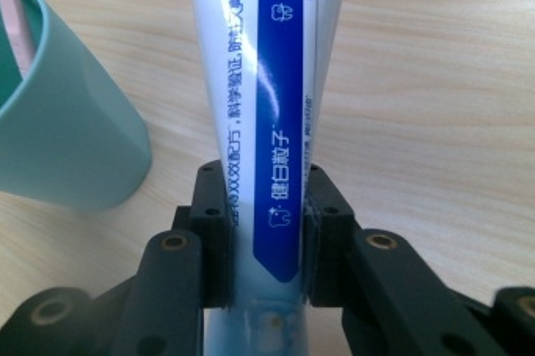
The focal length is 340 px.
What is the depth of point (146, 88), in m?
0.24
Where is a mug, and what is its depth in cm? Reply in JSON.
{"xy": [13, 113], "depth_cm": 11.8}
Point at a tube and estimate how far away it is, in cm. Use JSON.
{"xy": [269, 113], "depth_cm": 7.7}
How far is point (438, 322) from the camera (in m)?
0.05
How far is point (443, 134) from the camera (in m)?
0.17
